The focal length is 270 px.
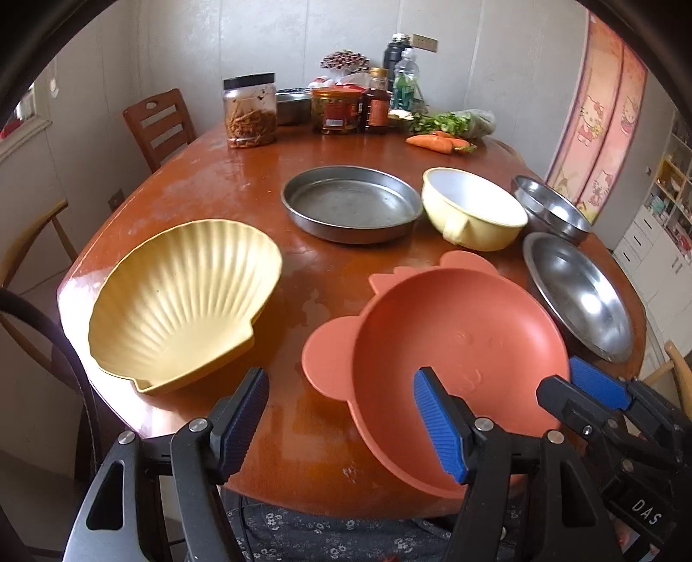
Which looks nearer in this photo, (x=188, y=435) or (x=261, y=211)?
(x=188, y=435)

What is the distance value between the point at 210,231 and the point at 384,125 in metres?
0.45

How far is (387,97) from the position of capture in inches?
16.18

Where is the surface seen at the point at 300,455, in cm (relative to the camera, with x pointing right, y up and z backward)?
(-2.2, -7.9, -11.9)

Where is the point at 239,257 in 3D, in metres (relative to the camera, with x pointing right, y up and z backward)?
(-0.077, 0.033, -0.186)

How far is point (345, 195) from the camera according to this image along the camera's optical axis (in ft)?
0.92

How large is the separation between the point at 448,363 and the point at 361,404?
0.07 m

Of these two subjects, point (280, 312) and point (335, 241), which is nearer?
point (280, 312)

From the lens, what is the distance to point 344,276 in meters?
0.20

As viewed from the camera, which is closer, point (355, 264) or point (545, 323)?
point (545, 323)

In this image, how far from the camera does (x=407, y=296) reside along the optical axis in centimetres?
16.1

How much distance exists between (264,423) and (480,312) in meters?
0.16

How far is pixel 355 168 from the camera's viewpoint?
287 millimetres

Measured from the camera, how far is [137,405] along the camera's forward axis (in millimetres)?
121

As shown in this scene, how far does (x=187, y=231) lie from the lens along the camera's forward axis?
0.19 metres

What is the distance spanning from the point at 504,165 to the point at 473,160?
0.12 metres

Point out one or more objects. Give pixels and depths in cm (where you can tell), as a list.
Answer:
- round steel pan [350,203]: 26.8 cm
- brown table [242,173]: 31.6 cm
- yellow shell plate [182,298]: 16.9 cm
- steel dish [580,294]
- orange bear-shaped plate [459,346]: 15.9 cm
- yellow handled bowl [476,208]

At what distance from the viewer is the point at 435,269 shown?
16.8 cm
